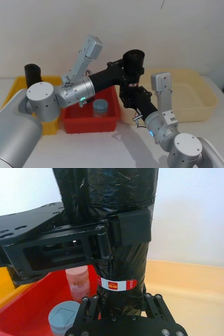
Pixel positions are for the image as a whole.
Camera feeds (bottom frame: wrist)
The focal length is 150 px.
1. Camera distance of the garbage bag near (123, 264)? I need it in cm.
10.4 centimetres
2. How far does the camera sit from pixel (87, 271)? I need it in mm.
330 millimetres
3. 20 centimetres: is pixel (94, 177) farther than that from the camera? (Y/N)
N
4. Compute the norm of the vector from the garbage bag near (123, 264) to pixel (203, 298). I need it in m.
0.331 metres
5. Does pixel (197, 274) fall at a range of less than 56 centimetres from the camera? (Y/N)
Y
